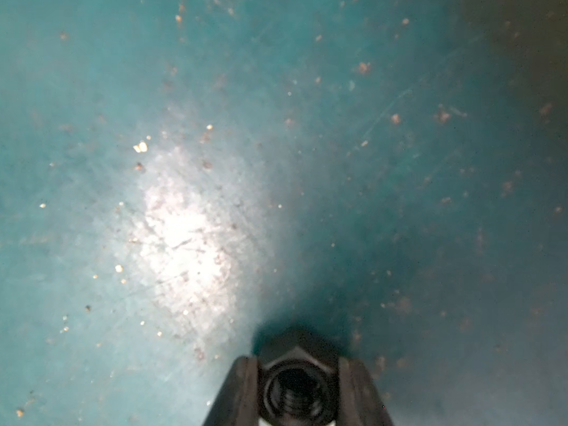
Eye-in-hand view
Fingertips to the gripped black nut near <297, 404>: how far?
roughly 0.7 cm
